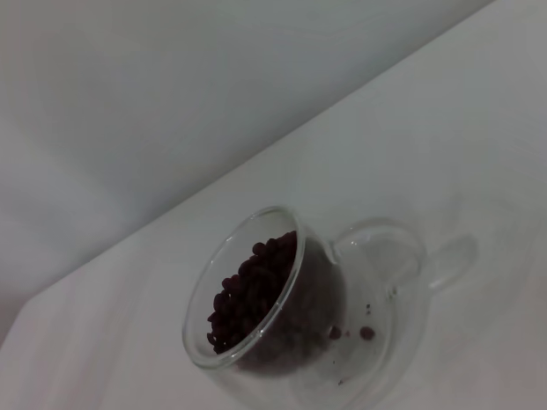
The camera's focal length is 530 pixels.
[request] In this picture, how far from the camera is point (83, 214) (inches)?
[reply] 22.0 in.
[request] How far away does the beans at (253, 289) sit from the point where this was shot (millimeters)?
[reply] 224 mm.
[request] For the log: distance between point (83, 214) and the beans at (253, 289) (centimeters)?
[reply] 38.5 cm.
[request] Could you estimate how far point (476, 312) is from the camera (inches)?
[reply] 8.3 in.
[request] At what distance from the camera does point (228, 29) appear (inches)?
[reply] 15.6 in.
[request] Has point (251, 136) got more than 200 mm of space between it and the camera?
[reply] Yep.
